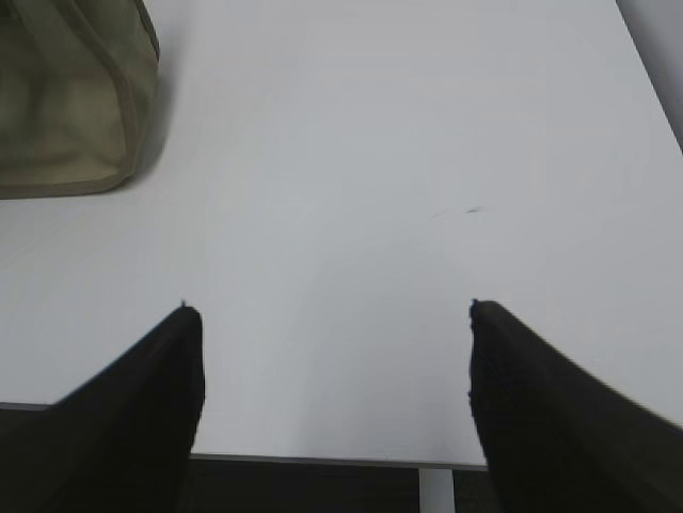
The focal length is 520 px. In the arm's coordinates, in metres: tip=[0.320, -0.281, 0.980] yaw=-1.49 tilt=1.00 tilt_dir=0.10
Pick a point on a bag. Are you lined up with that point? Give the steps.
Bag: at (79, 59)
Going straight down, the gripper lands at: (342, 483)
Error right in the picture ≈ -0.170 m
Error up in the picture ≈ 0.249 m
Picture right, in the arm's axes = (cos(yaw), sin(yaw)) = (cos(-1.49), sin(-1.49)) = (0.081, -0.997)
Picture up, in the arm's axes = (-sin(yaw), cos(yaw)) = (0.997, 0.081)
Move = error right · picture right + error up · picture up = -0.170 · (0.081, -0.997) + 0.249 · (0.997, 0.081) = (0.234, 0.190) m
Target = tip + move = (0.320, -0.281) + (0.234, 0.190) = (0.554, -0.091) m
Length of the move = √(0.234² + 0.190²) = 0.301 m
Lined up (within 0.02 m)? 0.301 ≥ 0.02, so no
